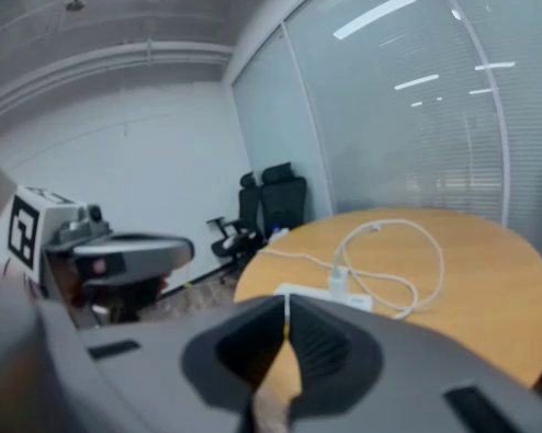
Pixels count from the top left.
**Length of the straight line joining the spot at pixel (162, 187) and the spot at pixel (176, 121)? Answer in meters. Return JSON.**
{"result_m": 0.804}

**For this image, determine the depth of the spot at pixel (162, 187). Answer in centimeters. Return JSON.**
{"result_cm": 167.8}

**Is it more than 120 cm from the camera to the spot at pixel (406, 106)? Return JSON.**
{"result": false}

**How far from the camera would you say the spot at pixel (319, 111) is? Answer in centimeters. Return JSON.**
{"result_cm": 101.7}

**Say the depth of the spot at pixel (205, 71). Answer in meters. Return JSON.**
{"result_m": 1.754}

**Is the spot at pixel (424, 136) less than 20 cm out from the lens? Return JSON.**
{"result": false}

